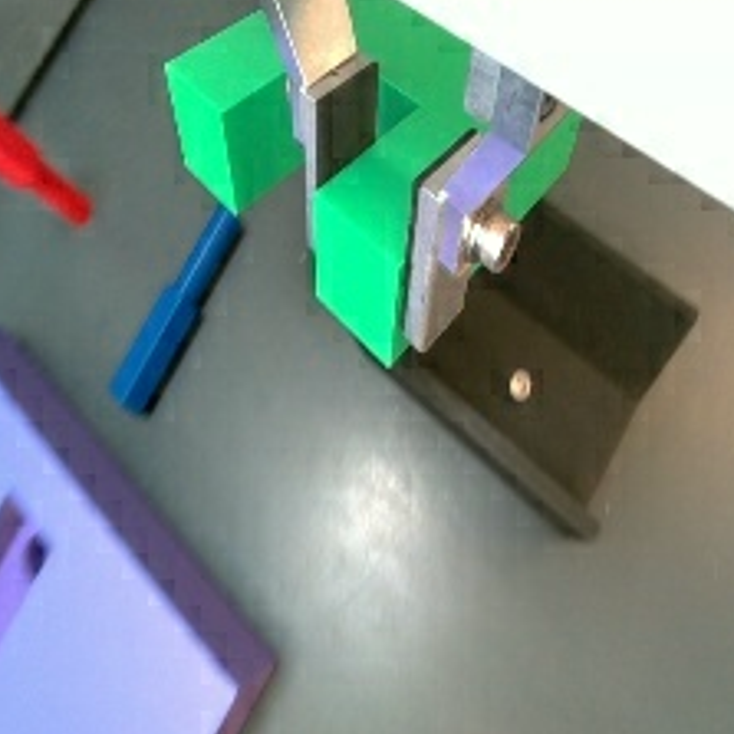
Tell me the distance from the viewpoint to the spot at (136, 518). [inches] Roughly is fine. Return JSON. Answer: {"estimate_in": 10}
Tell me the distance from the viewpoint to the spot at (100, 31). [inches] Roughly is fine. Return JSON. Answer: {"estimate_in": 13}
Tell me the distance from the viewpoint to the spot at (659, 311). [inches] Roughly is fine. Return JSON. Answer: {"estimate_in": 9}
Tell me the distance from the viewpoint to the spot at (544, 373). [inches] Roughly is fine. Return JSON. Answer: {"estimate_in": 10}
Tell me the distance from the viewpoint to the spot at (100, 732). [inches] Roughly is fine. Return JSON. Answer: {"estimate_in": 8}
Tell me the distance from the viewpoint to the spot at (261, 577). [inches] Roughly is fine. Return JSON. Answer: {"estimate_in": 10}
